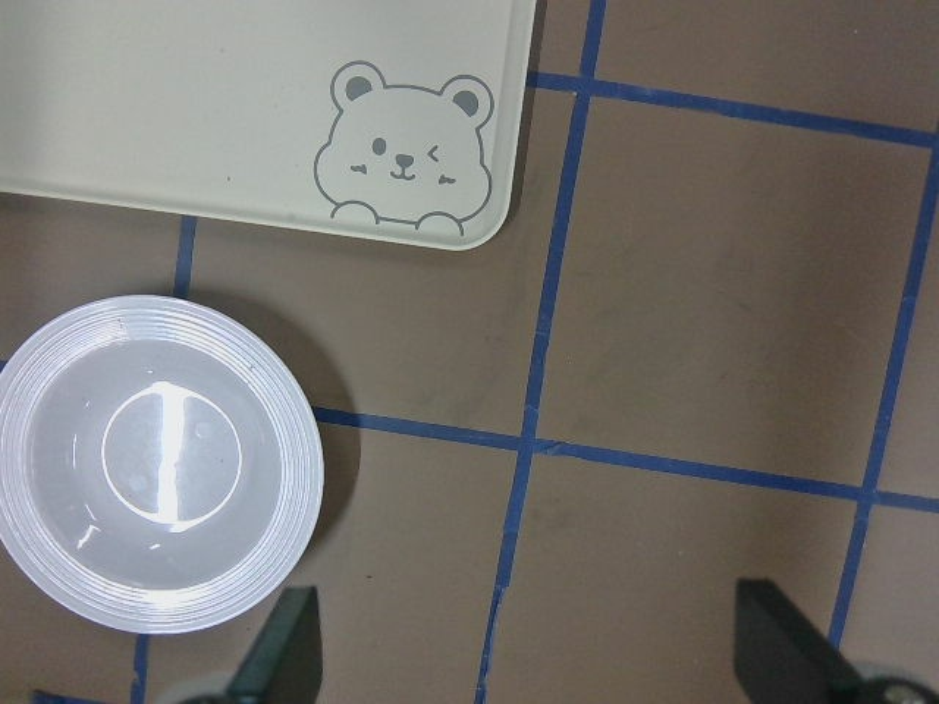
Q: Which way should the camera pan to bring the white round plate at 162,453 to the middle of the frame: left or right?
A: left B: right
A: A
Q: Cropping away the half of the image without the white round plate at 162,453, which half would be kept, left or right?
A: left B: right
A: A
